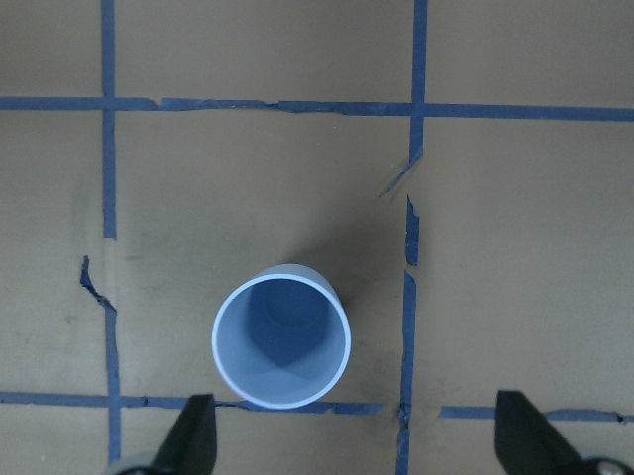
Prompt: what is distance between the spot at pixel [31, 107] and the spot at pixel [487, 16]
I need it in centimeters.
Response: Approx. 35.3 centimeters.

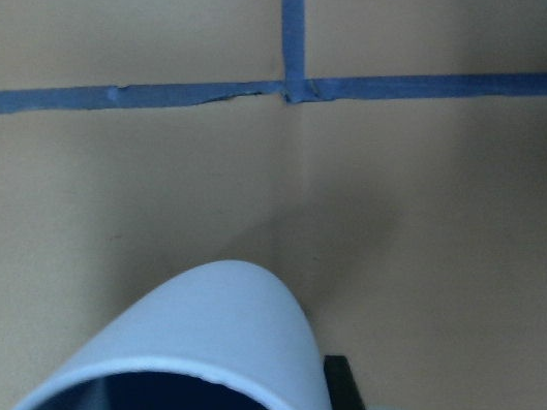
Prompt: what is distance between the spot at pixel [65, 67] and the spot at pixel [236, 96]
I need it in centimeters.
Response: Approx. 7.4 centimeters.

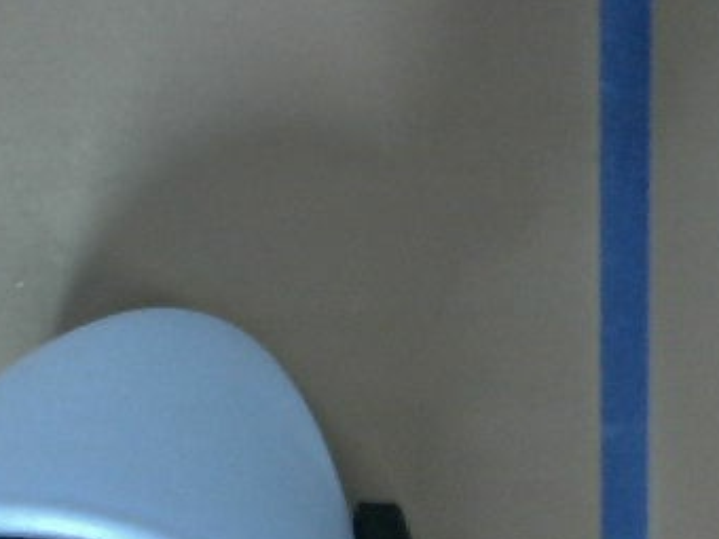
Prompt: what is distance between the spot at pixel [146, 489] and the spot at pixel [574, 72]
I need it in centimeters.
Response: Approx. 11.8 centimeters.

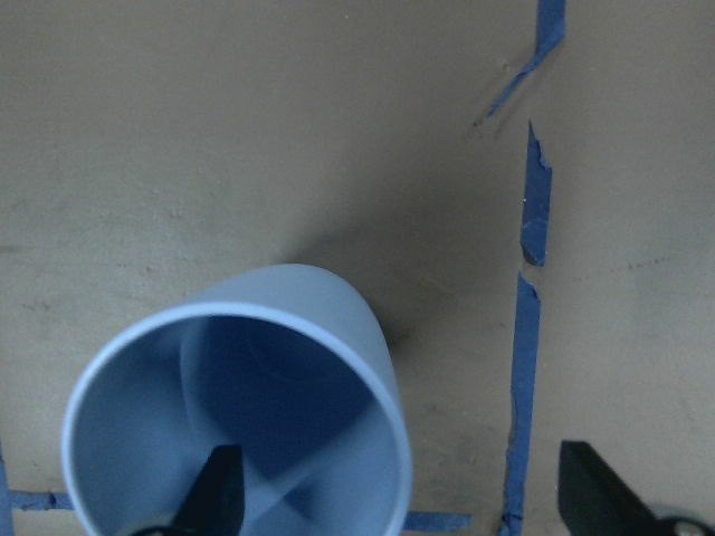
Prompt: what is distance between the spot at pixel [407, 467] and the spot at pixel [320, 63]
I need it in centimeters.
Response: Approx. 14.8 centimeters.

